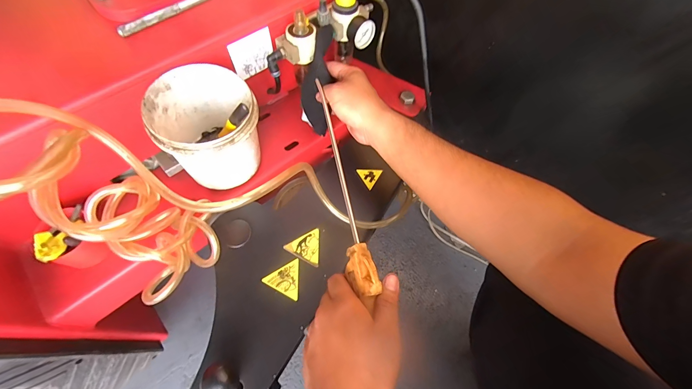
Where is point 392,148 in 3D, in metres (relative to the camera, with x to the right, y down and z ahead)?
(0.056, -0.056, 0.355)

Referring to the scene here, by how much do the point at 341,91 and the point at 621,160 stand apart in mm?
412

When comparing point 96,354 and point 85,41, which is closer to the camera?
point 85,41

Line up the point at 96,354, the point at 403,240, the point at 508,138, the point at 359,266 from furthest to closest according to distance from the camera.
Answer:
the point at 403,240 → the point at 508,138 → the point at 96,354 → the point at 359,266

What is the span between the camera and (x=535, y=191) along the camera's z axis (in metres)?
0.28

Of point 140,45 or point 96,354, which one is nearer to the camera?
point 140,45

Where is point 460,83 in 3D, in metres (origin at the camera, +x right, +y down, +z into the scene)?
(0.213, -0.206, 0.541)

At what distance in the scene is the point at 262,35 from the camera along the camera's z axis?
41.9cm

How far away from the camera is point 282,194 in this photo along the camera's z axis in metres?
0.51

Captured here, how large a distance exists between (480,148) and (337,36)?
35.6cm

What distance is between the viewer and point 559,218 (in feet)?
0.85

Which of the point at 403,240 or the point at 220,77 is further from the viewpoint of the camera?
the point at 403,240

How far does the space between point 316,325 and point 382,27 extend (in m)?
0.54

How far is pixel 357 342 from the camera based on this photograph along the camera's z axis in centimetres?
25.2

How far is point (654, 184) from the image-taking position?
400 mm

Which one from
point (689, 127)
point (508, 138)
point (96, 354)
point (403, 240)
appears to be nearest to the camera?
point (689, 127)

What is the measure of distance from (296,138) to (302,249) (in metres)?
0.19

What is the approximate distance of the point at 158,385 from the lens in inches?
23.10

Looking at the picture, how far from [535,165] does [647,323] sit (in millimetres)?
393

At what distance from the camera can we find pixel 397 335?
263 mm

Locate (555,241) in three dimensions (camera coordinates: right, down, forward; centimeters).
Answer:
(18.0, 4.0, 25.0)

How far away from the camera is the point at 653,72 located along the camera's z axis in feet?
1.11
